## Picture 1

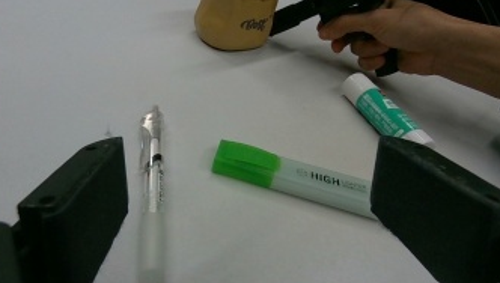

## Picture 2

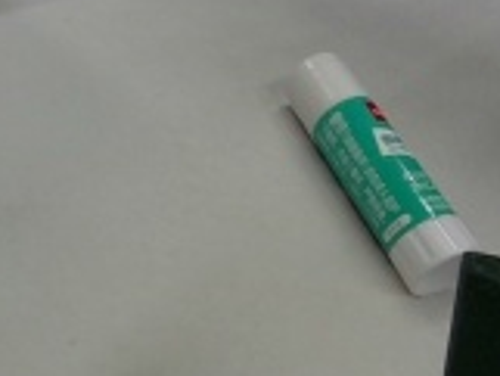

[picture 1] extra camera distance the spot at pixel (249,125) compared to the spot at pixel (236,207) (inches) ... 2.4
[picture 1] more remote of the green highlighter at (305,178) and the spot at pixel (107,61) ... spot at pixel (107,61)
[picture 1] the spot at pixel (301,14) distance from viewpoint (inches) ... 13.3
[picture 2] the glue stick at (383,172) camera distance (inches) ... 9.3
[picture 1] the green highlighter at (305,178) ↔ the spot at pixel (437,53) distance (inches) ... 7.5
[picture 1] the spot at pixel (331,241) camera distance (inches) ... 7.7
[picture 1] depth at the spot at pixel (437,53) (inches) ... 11.8
